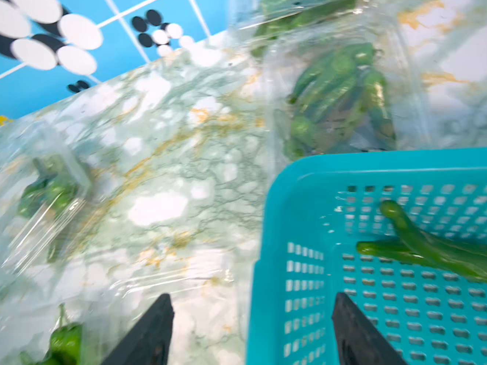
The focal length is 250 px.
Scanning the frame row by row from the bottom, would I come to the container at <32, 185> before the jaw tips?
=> No.
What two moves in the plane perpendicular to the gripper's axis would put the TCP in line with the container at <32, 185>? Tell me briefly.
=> Shift 26.1cm to the left and 6.5cm down.
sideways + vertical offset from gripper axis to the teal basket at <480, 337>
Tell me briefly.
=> Approximately 16.9cm to the right and 9.5cm down.
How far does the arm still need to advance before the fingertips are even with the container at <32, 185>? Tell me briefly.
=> About 19.3cm, forward only.
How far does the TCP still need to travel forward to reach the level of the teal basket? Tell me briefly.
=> It's 4.6cm.
